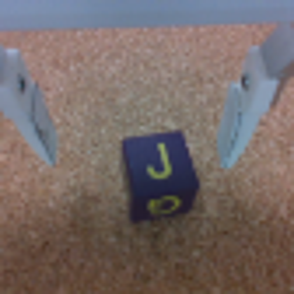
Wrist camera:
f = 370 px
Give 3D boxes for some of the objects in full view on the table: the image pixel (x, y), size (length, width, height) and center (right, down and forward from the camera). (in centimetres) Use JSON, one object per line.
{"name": "dark purple letter cube", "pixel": [162, 176], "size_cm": [3.5, 3.5, 3.5], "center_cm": [0.6, 1.8, 20.3]}

